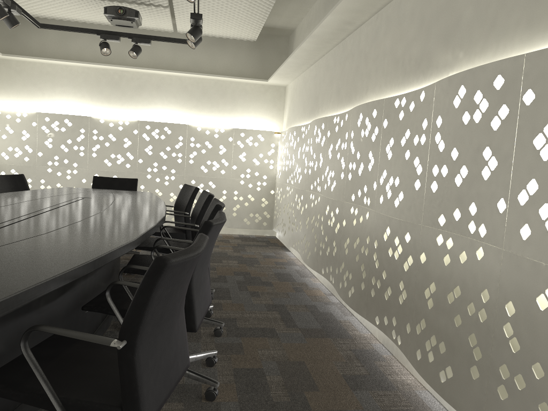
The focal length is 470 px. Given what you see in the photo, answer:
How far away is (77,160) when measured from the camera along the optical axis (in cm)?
589

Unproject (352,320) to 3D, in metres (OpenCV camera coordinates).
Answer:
(0.52, 0.76, 3.13)

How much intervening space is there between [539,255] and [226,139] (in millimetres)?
5033

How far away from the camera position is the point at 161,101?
20.0 ft

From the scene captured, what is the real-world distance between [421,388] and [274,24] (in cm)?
474

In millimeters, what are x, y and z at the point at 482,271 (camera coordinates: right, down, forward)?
(762, 239, 1732)

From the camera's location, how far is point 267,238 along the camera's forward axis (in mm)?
6269

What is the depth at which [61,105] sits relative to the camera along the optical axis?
5.92 meters

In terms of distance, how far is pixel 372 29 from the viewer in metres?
3.18

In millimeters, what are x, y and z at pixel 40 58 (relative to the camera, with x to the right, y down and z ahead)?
(-2756, -1737, 5611)

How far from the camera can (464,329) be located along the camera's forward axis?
1.81m

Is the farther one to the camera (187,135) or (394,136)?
(187,135)

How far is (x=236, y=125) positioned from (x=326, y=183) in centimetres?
279

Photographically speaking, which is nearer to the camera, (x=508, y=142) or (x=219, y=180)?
(x=508, y=142)

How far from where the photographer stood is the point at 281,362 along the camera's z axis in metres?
2.39

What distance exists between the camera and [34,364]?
3.76 feet

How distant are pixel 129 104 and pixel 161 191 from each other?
46.7 inches

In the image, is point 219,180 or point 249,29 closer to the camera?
point 249,29

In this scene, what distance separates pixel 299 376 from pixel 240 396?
352 mm

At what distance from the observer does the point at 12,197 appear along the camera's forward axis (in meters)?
3.09

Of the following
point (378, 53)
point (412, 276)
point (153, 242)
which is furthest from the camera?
point (153, 242)

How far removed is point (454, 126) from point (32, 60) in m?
5.41

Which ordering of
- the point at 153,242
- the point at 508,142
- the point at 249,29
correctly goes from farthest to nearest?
1. the point at 249,29
2. the point at 153,242
3. the point at 508,142
